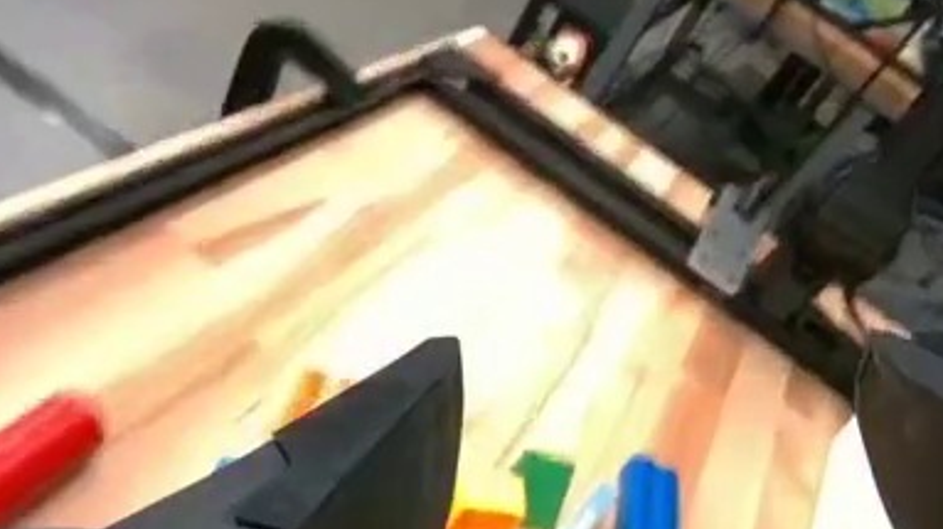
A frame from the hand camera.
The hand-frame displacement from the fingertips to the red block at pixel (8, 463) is 22.8 cm to the left, 12.6 cm down and 15.4 cm forward.
